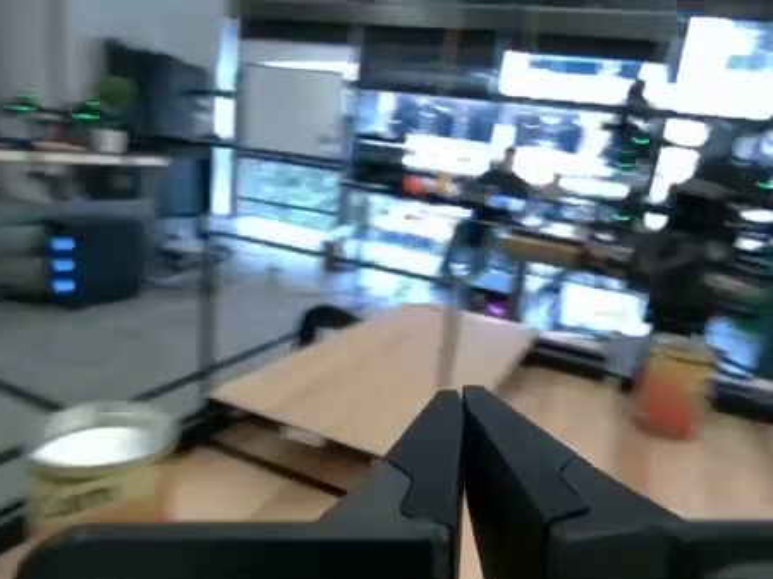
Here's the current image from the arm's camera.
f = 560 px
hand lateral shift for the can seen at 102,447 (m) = 0.162 left
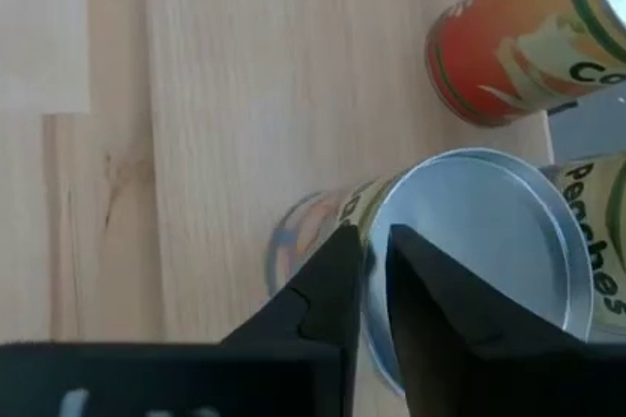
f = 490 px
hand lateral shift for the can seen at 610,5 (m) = 0.079 right
